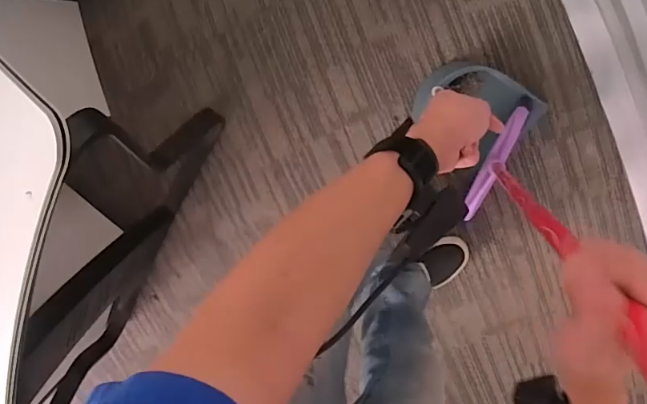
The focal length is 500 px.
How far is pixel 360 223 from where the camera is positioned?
302mm

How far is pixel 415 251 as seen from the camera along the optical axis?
369 millimetres

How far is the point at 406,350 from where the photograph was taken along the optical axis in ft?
2.609

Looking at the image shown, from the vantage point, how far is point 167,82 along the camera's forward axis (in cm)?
122.5

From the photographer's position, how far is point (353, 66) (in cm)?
112.9

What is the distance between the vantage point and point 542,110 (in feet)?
3.410

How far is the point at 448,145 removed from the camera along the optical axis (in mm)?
393

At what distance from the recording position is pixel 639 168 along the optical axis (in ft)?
3.230

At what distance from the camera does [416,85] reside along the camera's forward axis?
1096 millimetres
